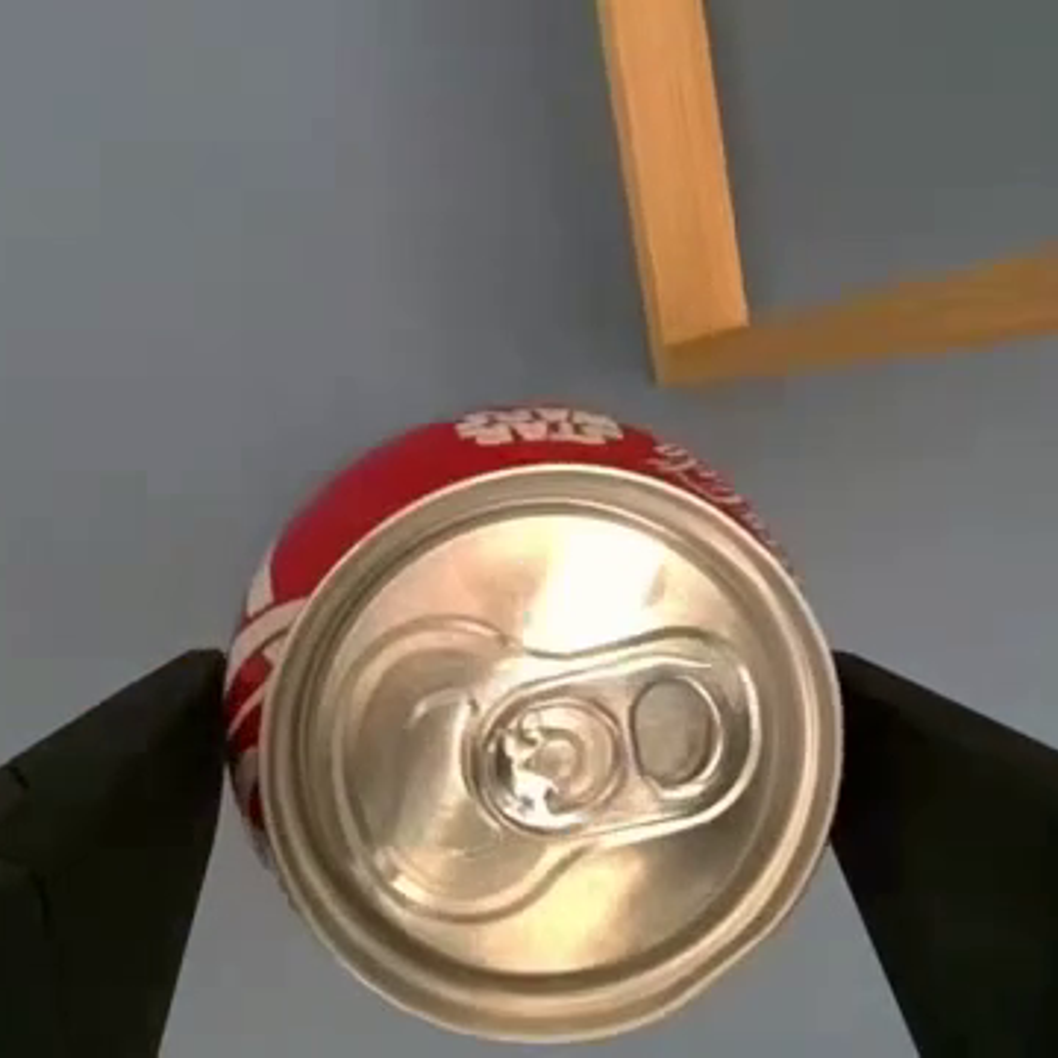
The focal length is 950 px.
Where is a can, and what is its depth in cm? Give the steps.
Position in the image: (536, 695)
Edges: (367, 457), (699, 988)
Apparent size = √((699 − 367)² + (988 − 457)²) = 626 px
True size ≈ 5.7 cm
Depth = focal length × true size / apparent size = 950 × 5.7 / 626 = 8.7 cm
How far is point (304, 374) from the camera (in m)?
0.172
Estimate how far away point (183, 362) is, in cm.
17.0
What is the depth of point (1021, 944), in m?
0.071
